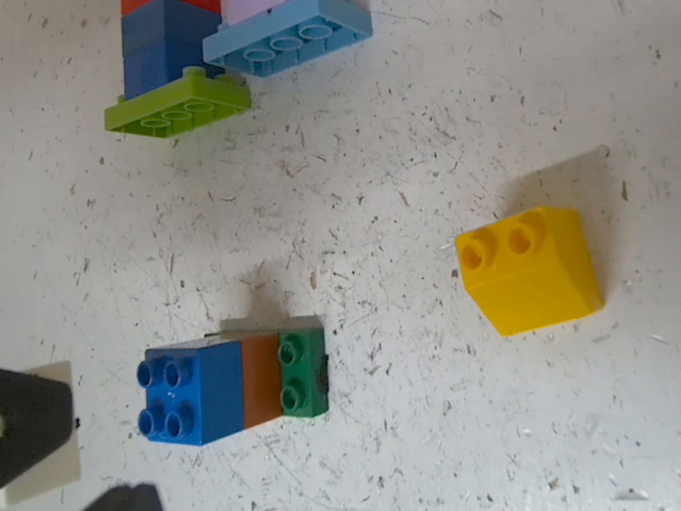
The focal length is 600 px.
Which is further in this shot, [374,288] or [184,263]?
[184,263]

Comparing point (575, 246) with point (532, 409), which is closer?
point (575, 246)

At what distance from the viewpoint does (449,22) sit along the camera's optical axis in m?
0.217

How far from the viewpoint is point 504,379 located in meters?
0.208

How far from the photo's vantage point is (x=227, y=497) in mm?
298

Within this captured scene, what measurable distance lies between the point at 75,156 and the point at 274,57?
178 mm

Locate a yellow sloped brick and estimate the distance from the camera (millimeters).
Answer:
(532, 273), 170 millimeters

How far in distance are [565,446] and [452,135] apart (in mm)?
107

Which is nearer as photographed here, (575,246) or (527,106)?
(575,246)

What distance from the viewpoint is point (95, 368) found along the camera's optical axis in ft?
1.198

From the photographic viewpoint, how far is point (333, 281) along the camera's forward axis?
0.840 feet

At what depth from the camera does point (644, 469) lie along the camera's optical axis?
17.8 cm

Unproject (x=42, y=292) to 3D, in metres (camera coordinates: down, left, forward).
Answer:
(0.017, 0.173, 0.402)

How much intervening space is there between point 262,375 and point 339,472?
4.8cm

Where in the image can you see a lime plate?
[174, 109]

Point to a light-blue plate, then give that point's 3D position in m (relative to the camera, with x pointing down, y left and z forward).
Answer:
(290, 36), at (-0.082, 0.018, 0.238)

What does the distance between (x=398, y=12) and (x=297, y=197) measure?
0.086 metres

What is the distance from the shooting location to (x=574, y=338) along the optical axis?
7.51 inches

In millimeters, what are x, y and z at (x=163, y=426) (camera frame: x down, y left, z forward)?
(56, 61, 241)

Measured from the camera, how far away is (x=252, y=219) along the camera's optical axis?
11.29 inches
